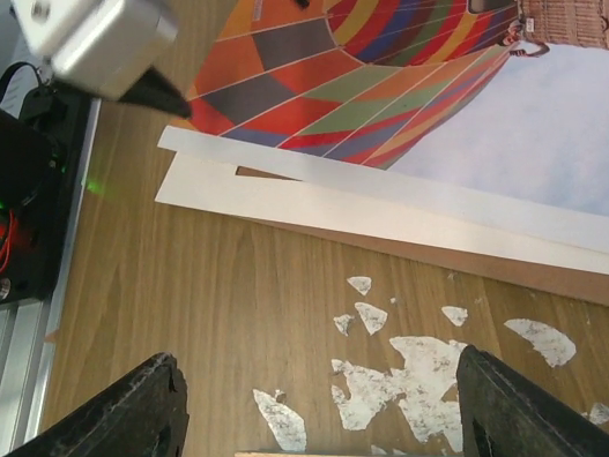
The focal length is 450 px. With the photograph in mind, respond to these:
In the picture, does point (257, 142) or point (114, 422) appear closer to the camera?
point (114, 422)

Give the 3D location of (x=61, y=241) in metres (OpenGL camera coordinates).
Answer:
(-0.167, -0.009, -0.315)

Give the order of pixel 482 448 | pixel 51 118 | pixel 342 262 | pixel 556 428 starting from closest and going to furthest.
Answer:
pixel 556 428
pixel 482 448
pixel 342 262
pixel 51 118

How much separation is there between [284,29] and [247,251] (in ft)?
0.522

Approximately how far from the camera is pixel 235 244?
259 millimetres

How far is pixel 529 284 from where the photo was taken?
18.6 centimetres

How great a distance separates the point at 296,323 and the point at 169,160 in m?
0.152

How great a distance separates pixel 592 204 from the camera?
18.6cm

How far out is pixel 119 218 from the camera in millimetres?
304

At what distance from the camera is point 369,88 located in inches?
10.17

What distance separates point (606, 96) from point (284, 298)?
0.596 ft

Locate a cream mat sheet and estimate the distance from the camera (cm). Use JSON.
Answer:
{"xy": [432, 218], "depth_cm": 21.1}

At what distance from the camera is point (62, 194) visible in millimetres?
326

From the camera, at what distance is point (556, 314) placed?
7.13 inches

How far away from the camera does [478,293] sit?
0.645 feet

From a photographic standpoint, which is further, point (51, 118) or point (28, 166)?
point (51, 118)

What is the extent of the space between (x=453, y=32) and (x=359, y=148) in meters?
0.088

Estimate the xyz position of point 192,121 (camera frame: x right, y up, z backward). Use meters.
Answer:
(-0.075, 0.072, -0.307)

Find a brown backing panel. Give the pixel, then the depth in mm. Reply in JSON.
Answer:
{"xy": [550, 269], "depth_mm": 183}
